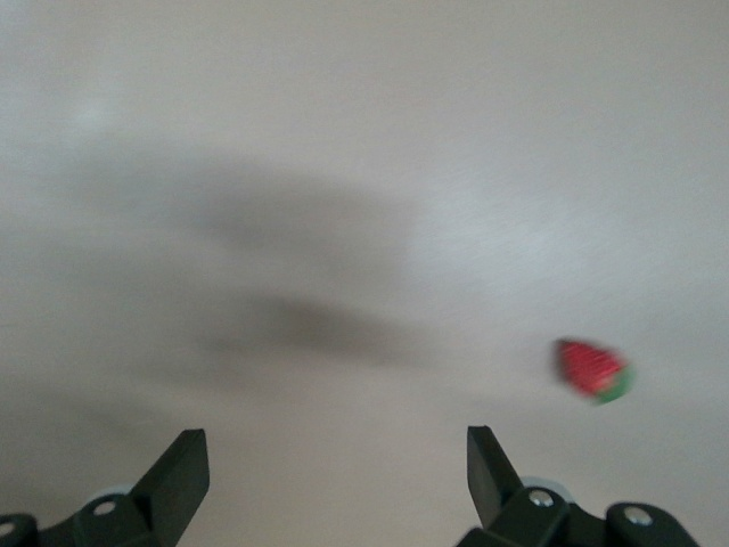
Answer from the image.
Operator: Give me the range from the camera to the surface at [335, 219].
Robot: about 0.263 m
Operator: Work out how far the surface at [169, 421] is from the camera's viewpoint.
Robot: about 0.282 m
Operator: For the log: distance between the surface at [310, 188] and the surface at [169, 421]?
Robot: about 0.174 m
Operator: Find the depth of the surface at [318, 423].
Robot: about 0.278 m
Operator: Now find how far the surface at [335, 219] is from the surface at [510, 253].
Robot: about 0.106 m
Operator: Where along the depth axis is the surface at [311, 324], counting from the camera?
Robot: about 0.271 m
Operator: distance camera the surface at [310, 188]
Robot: about 0.261 m
